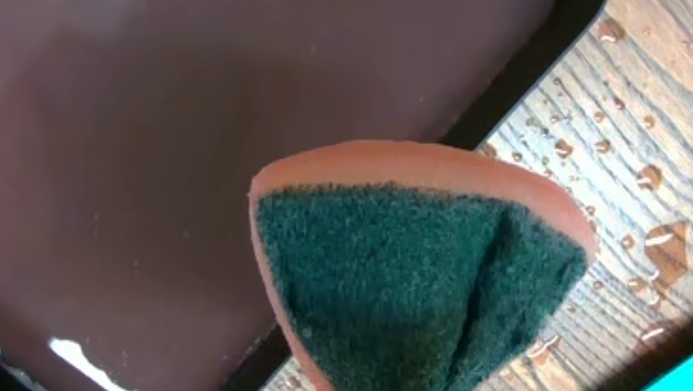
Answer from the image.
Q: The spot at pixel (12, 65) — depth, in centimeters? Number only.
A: 23.6
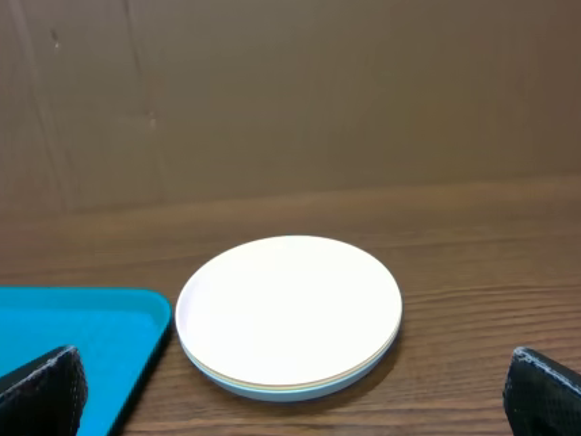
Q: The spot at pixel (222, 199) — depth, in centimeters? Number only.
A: 63.9
